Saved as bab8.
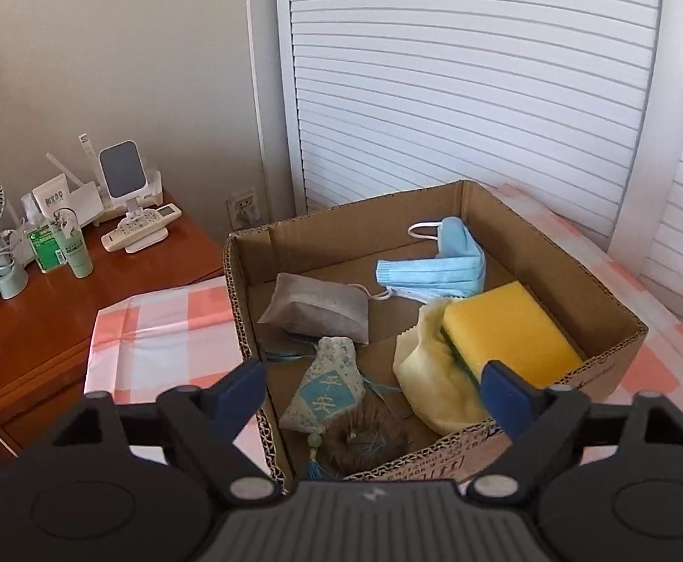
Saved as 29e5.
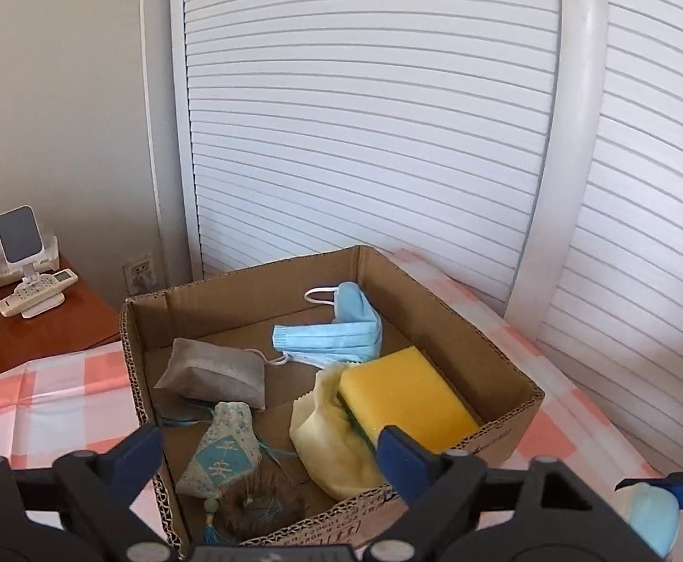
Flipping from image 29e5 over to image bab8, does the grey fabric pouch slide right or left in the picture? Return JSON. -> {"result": "right"}
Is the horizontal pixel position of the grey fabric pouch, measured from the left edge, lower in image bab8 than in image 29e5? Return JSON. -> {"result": "no"}
